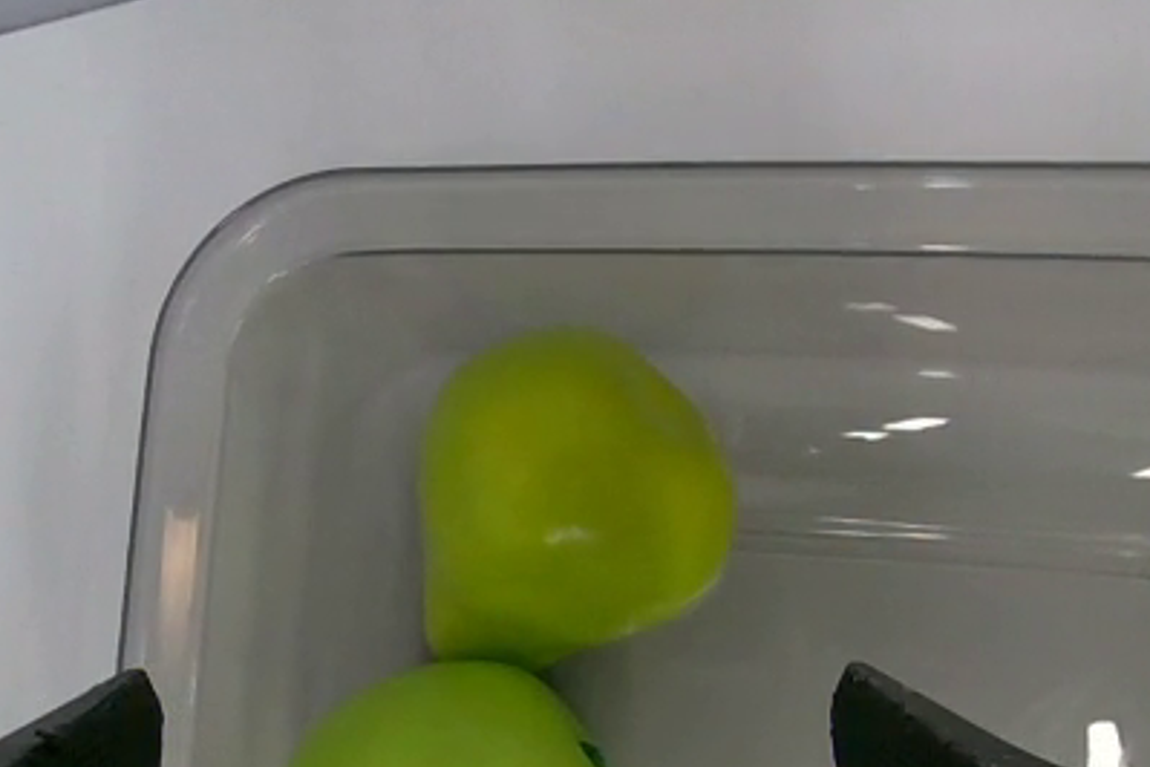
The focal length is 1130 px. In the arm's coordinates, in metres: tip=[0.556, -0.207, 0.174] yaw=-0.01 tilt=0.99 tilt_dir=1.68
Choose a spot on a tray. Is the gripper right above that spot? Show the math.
Tray: pixel (180, 379)
Going straight down, the gripper lands at: (603, 663)
Error right in the image ≈ -0.081 m
Error up in the image ≈ 0.061 m
Image right, in the arm's axes = (cos(yaw), sin(yaw)) = (cos(-0.01), sin(-0.01)) = (1.000, -0.010)
Image up, in the arm's axes = (-sin(yaw), cos(yaw)) = (0.010, 1.000)
Move = error right × image right + error up × image up = -0.081 × (1.000, -0.010) + 0.061 × (0.010, 1.000) = (-0.080, 0.062) m
Target = tip + move = (0.556, -0.207) + (-0.080, 0.062) = (0.476, -0.145) m
Distance to move = √((-0.080)² + 0.062²) = 0.101 m
Lined up (within 0.02 m)? 0.101 ≥ 0.02, so no
